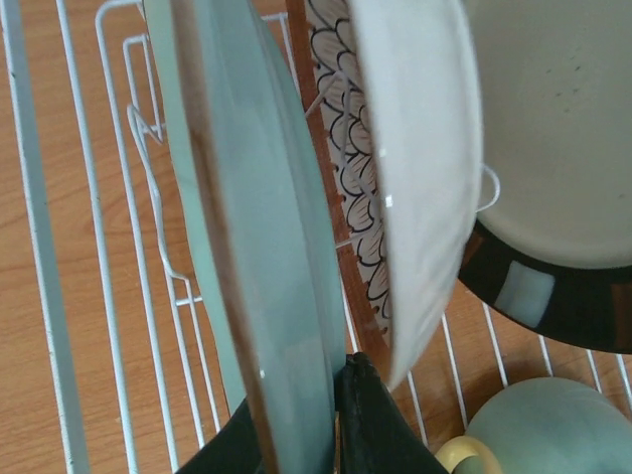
measured depth of the point at <401, 144>: 6.8cm
foreground pick, the point at <269, 121> vs the point at <550, 268>: the point at <269, 121>
the point at <10, 237> depth estimate: 25.3cm
camera range to the point at <212, 433>: 24.4cm
nearer the camera, the point at <361, 356> or the point at <585, 246>: the point at <361, 356>
line length the point at <401, 144> to the point at <361, 356>: 4.7cm
the point at <269, 121> / the point at <585, 246> distance: 16.9cm
